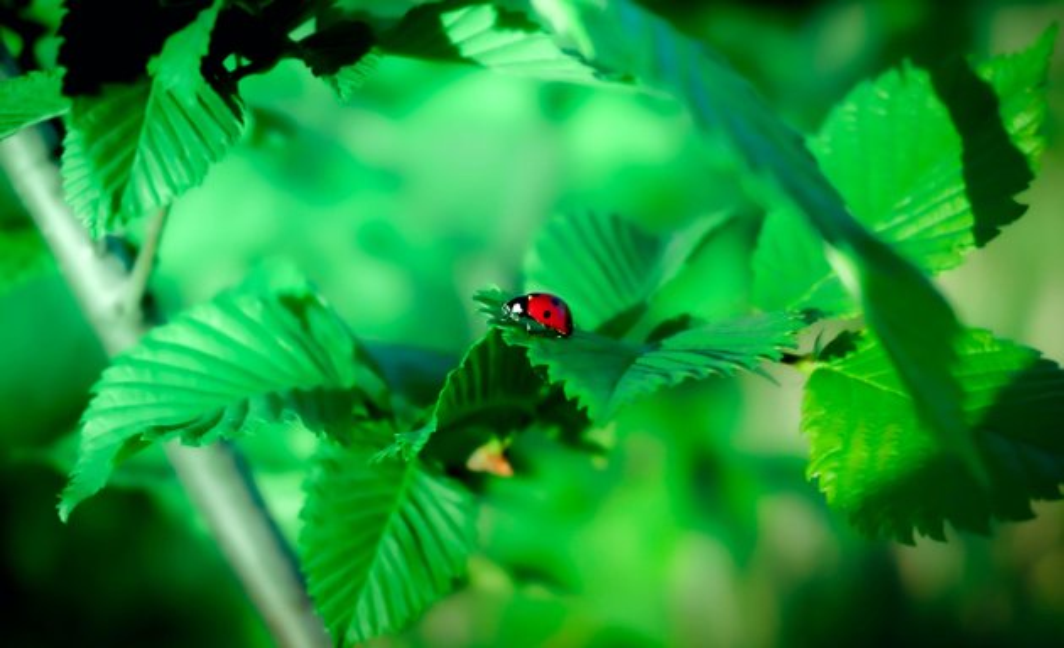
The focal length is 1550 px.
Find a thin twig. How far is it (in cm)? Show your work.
Position in the image: (146, 259)
Edge pixels: (130, 307), (162, 208)
Size in the image = √((162 − 130)² + (307 − 208)²) = 104 px
Physical size ≈ 1.3 cm
Distance from the camera = focal length × physical size ÷ size in the image = 1550 × 1.3 ÷ 104 = 19.4 cm
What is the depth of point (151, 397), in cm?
17.2
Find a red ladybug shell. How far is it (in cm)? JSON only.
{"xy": [542, 311], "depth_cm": 17.6}
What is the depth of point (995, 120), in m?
0.18
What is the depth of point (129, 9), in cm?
16.1
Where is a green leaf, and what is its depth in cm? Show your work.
Position in the image: (649, 361)
Edge pixels: (507, 341), (791, 345)
Size in the image = √((791 − 507)² + (345 − 341)²) = 284 px
Physical size ≈ 2.9 cm
Distance from the camera = focal length × physical size ÷ size in the image = 1550 × 2.9 ÷ 284 = 15.8 cm
